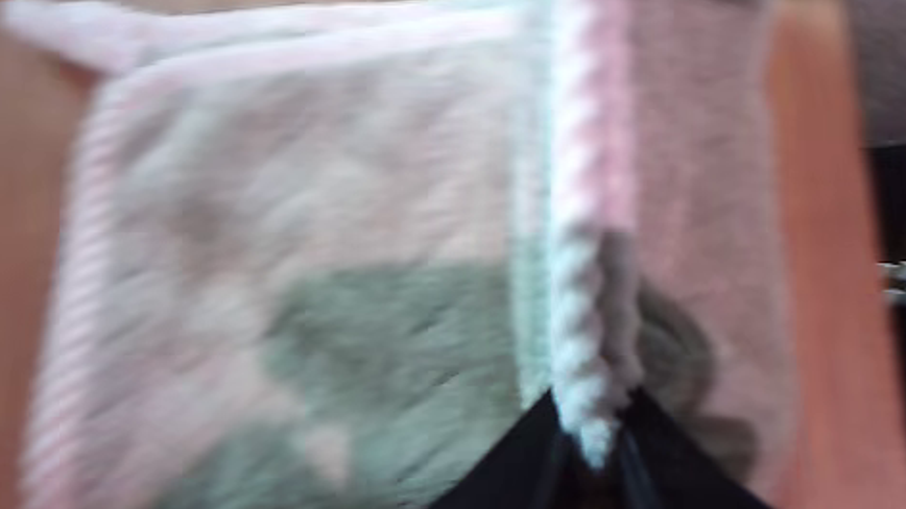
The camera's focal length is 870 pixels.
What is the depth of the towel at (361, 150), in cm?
23.5
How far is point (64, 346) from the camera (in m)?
0.227
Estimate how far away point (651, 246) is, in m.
0.192
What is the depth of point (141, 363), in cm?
22.2
